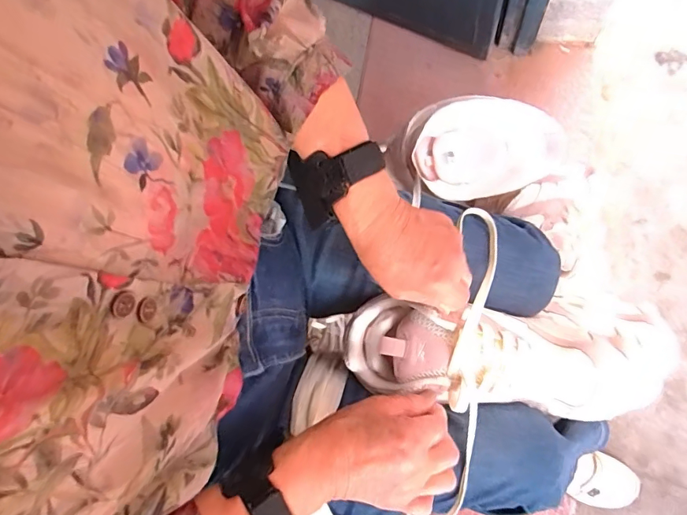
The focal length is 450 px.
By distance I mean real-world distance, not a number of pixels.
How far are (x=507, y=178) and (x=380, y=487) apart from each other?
52.0 centimetres

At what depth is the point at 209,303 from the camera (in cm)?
24.7

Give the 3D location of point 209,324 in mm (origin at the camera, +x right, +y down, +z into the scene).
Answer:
(-70, 35, 242)

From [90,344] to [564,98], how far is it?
3.303 feet

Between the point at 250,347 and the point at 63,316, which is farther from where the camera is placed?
the point at 250,347

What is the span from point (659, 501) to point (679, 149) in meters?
0.693

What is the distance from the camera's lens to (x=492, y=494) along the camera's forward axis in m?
0.378

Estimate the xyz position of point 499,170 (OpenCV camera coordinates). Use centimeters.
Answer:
(24.8, -13.8, 68.7)

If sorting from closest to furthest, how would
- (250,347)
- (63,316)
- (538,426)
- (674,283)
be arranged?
1. (63,316)
2. (250,347)
3. (538,426)
4. (674,283)

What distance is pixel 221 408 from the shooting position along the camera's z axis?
1.035 ft

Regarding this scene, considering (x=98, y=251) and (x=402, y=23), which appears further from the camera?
(x=402, y=23)

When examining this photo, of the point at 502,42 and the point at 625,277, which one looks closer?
the point at 625,277

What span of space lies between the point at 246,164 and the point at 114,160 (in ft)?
0.316

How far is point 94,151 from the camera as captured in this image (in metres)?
0.183

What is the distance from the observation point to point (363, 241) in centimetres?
33.0

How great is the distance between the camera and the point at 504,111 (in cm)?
65.7

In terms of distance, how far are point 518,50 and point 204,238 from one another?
0.922 metres

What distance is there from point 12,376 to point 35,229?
5.2 cm

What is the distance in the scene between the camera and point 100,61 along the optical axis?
179 mm

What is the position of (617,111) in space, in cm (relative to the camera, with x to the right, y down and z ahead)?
(59.4, -31.7, 92.3)

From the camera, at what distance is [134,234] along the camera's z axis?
20.4 cm

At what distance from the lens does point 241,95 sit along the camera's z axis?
253 millimetres

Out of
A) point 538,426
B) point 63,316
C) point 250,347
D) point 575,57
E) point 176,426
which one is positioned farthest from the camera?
point 575,57
